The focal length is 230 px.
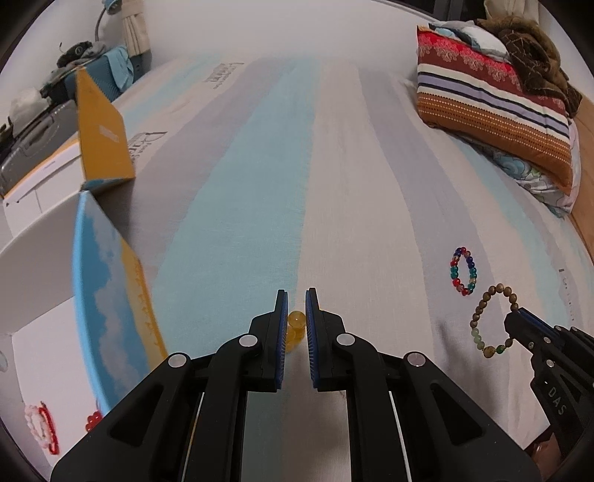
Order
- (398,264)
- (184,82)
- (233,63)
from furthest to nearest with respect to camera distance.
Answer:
(233,63), (184,82), (398,264)

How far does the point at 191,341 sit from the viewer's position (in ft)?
0.60

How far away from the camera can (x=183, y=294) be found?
20.6cm

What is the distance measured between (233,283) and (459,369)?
267 millimetres

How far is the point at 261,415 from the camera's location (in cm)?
15.1

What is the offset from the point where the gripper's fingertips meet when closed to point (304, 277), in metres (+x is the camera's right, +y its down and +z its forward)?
(0.009, 0.000, 0.099)

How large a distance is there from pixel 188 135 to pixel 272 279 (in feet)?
1.21

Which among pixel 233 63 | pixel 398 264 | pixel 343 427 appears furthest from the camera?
pixel 233 63

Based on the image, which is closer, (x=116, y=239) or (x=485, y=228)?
(x=116, y=239)

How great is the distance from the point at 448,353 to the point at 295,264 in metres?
0.20

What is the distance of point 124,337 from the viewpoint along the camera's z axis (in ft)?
0.36

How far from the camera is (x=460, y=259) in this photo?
0.862ft

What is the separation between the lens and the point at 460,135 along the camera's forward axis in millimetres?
564

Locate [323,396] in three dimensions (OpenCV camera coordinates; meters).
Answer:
(0.024, 0.132, 0.164)

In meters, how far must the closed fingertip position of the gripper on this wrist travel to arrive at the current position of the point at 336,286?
0.11

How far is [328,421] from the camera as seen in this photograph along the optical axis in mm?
151

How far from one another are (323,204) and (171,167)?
0.850 feet

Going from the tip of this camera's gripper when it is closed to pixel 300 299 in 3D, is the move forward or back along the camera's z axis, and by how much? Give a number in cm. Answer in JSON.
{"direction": "forward", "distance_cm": 8.5}

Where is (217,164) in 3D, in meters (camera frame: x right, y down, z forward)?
(-0.125, -0.127, 0.337)

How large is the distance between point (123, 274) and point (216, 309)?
94mm

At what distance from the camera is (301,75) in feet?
2.19

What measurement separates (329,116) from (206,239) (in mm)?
431

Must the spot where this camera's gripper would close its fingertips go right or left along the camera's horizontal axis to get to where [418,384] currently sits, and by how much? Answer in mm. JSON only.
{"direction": "right", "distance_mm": 36}

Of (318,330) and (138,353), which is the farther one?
(138,353)

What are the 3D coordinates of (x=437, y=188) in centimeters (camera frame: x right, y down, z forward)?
(26.8, -10.5, 36.1)

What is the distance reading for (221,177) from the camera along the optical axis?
31.6 cm

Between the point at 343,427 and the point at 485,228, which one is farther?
the point at 485,228
